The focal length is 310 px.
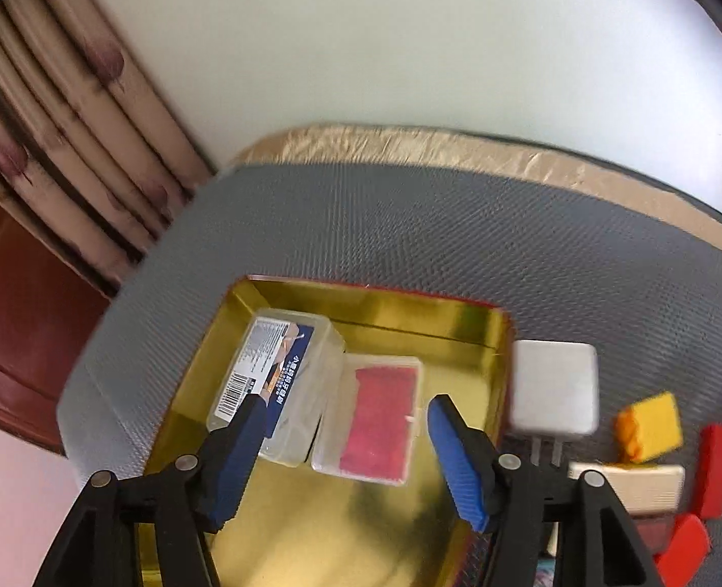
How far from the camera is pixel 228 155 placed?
2.047 ft

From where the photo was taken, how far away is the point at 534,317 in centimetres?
18.2

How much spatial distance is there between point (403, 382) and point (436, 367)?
23mm

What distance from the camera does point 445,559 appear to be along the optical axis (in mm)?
117

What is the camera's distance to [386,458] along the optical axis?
0.150m

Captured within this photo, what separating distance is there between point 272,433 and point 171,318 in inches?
8.29

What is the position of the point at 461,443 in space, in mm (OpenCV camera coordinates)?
(31, 44, 83)

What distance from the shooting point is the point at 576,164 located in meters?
0.253

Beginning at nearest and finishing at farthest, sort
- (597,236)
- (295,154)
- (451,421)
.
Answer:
1. (451,421)
2. (597,236)
3. (295,154)

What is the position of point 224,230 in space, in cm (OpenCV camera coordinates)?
(-16.2, -7.8, 34.6)

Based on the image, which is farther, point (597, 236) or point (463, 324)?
point (597, 236)

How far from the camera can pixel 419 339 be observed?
0.190m

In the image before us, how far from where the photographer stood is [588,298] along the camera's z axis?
0.176 m

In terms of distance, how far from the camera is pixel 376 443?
0.155m

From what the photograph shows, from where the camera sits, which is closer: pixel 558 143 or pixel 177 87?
pixel 558 143

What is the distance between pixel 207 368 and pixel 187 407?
0.029 m

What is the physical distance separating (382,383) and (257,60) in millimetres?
491

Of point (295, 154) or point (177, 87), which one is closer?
point (295, 154)

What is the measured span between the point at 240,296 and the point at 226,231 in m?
0.180

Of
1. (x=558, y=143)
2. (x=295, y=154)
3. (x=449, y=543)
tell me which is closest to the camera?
(x=449, y=543)

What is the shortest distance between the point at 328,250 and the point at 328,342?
0.112 m

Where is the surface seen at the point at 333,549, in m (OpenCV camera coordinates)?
(-0.014, 0.144, 0.134)

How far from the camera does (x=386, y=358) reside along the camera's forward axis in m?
0.183
